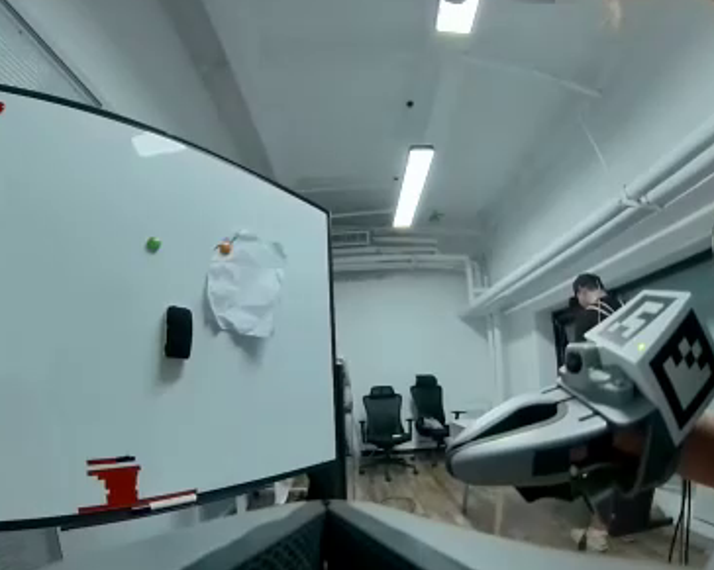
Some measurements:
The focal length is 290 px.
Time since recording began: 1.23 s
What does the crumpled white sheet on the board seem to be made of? It seems to be made of paper.
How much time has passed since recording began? 1.23 s
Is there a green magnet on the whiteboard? Yes, there is.
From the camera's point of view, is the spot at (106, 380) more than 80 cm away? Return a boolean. False
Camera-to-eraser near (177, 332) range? That's 51.8 cm.
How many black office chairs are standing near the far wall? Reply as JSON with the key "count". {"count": 2}
